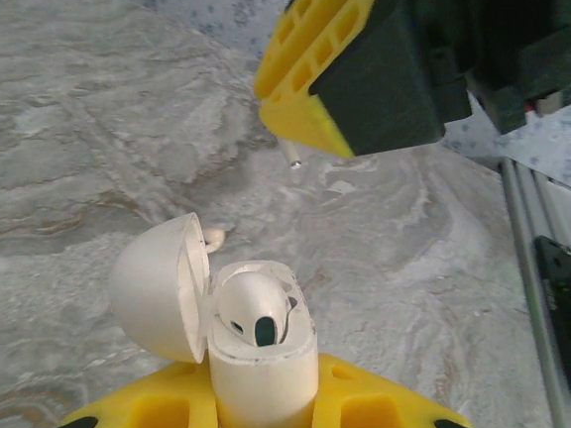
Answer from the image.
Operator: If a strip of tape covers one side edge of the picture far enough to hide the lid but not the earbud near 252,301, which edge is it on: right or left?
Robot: left
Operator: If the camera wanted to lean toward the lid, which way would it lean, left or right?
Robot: left
